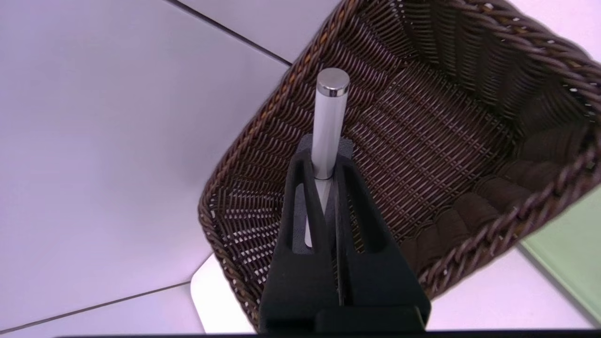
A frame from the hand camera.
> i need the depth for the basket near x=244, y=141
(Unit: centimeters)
around 28.6 cm
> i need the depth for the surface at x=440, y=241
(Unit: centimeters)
around 21.5 cm
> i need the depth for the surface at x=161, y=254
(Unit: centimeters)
around 39.4 cm
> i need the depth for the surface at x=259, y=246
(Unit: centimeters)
around 32.7 cm
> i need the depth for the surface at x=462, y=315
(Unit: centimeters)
around 26.5 cm
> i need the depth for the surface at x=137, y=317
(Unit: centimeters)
around 42.4 cm
